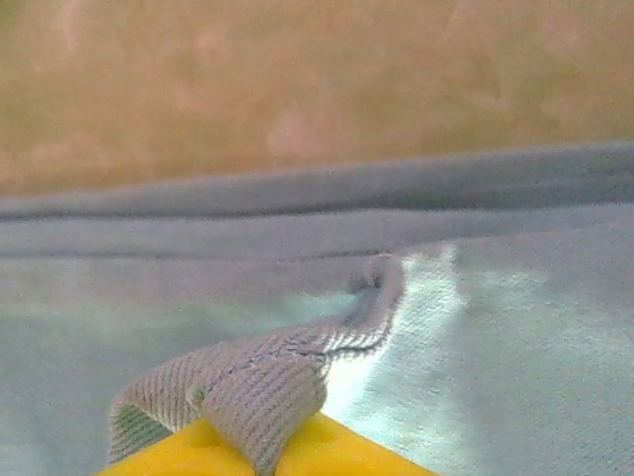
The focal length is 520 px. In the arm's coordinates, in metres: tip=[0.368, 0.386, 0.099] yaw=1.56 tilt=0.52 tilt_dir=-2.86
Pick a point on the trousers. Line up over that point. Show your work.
Trousers: at (283, 370)
Where the gripper would land: (302, 360)
Offset right in the image ~ 0.005 m (measured in the arm's xy plane; from this camera angle, the point appears left of the landing spot)
Offset up in the image ~ 0.014 m
Image right, in the arm's axes = (cos(yaw), sin(yaw)) = (cos(1.56), sin(1.56)) = (0.011, 1.000)
Image up, in the arm's axes = (-sin(yaw), cos(yaw)) = (-1.000, 0.011)
Move = offset right * image right + offset up * image up = 0.005 * (0.011, 1.000) + 0.014 * (-1.000, 0.011) = (-0.014, 0.005) m
New position = tip + move = (0.368, 0.386) + (-0.014, 0.005) = (0.354, 0.391) m
Length of the move = sqrt((-0.014)**2 + 0.005**2) = 0.015 m
Lined up before moving (within 0.02 m)? 0.015 < 0.02, so yes
